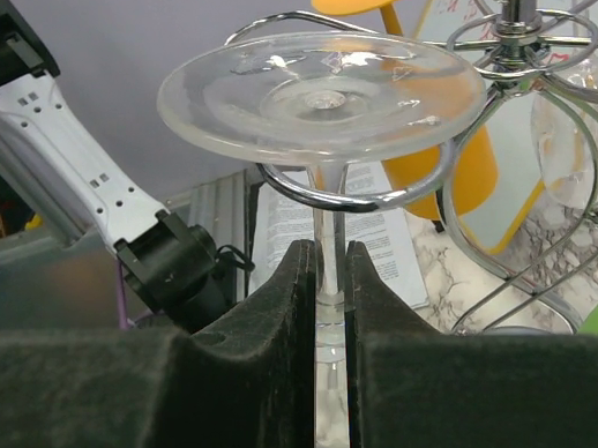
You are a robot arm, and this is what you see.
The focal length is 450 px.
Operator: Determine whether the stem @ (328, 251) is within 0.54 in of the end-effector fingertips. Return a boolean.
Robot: False
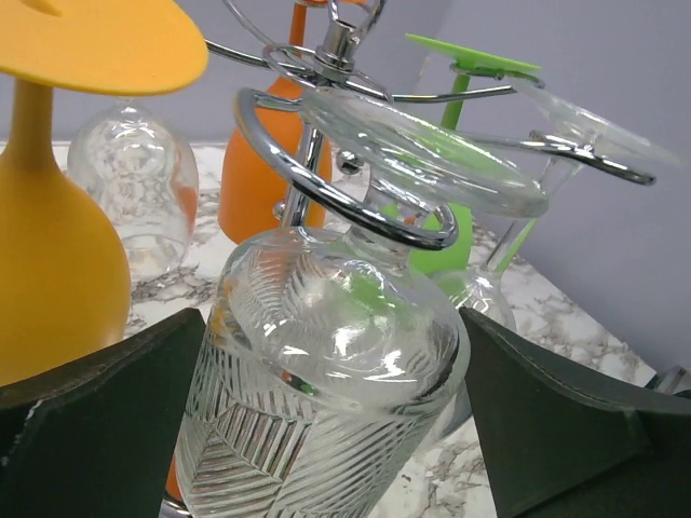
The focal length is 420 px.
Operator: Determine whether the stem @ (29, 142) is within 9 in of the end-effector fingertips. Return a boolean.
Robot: True
